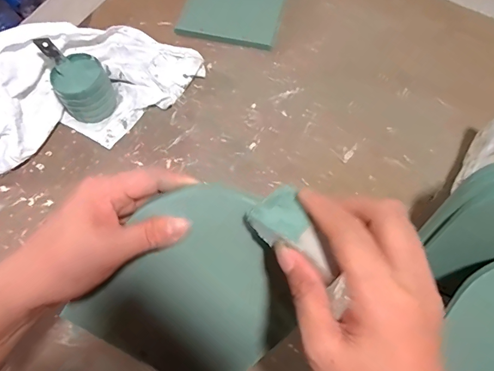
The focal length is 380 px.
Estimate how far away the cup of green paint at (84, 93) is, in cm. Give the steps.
Endpoints: (63, 56), (100, 122)
Physical size ≈ 9.8 cm
Apparent size = √((100 - 63)² + (122 - 56)²) = 76 px
Depth = focal length × physical size / apparent size = 380 × 9.8 / 76 = 49.0 cm
